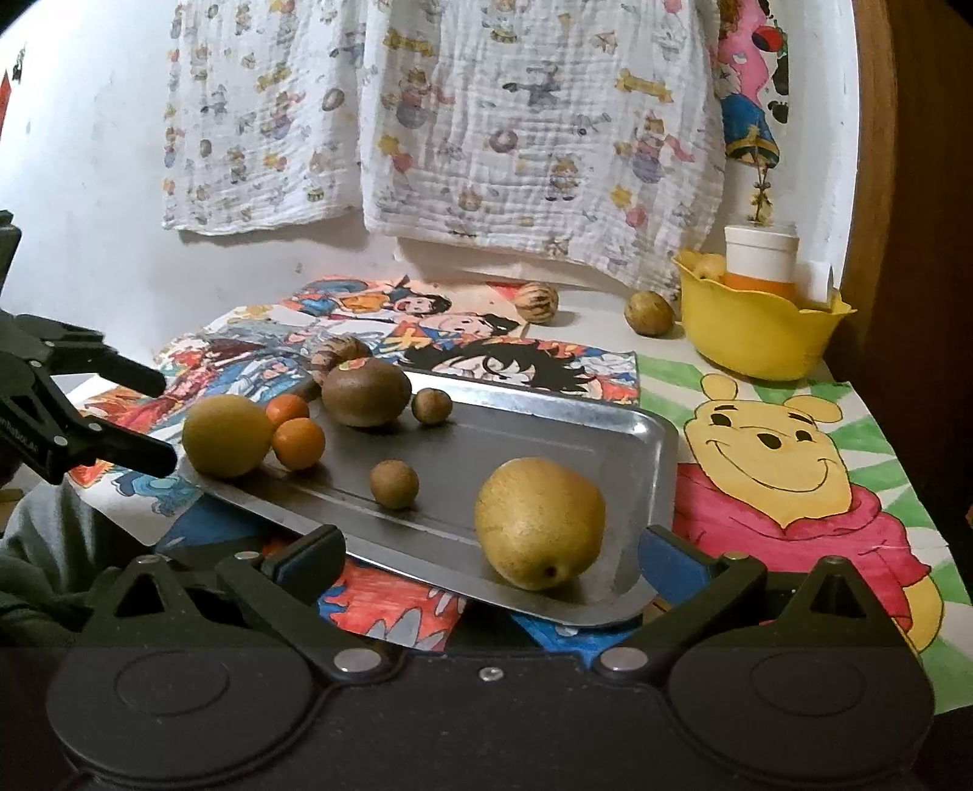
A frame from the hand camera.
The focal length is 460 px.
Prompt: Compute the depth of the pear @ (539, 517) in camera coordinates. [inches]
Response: Approximately 6.5 in

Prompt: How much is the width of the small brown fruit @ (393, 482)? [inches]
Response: Approximately 1.1 in

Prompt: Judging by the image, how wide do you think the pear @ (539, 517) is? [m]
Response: Approximately 0.052 m

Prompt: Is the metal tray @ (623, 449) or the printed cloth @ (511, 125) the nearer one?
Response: The metal tray

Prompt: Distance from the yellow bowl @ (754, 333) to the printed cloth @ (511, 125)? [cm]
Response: Approximately 38.1 cm

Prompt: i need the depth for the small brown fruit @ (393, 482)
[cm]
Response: Approximately 23.8 cm

